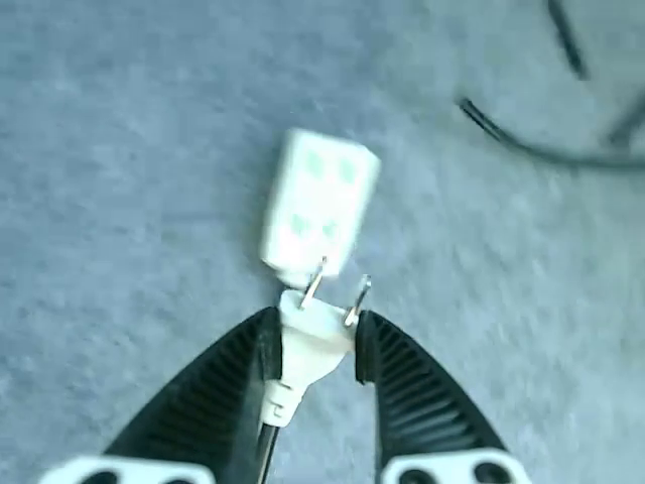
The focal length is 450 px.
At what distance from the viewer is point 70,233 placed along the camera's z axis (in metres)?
0.156

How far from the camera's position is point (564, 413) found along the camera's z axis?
8.96 inches

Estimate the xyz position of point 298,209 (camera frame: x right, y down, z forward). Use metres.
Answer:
(-0.012, -0.011, 0.153)

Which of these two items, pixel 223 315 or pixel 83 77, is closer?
pixel 83 77

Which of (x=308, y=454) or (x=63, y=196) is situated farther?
(x=308, y=454)

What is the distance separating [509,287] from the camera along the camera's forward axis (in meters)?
0.201

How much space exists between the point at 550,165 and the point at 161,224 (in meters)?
0.156

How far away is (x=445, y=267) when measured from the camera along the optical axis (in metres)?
0.192

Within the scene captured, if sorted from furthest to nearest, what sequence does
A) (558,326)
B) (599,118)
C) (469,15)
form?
1. (558,326)
2. (599,118)
3. (469,15)

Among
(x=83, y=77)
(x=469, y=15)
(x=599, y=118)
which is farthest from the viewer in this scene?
(x=599, y=118)

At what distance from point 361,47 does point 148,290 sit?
116 millimetres

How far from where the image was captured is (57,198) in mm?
152

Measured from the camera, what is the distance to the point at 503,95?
178 millimetres

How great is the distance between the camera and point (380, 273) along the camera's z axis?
185mm

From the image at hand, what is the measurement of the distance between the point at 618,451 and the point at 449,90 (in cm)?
21.4

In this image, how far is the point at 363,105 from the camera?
0.546 ft

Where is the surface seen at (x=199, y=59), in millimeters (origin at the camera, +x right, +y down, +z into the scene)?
(-45, -61, 151)

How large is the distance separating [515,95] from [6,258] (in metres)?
0.194

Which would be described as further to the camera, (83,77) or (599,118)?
(599,118)

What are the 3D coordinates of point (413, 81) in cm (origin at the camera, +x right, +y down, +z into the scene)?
(2.9, -6.0, 16.8)

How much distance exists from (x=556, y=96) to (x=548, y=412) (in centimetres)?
14.9

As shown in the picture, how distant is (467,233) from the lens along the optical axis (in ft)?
0.623

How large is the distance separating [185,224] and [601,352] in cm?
20.3
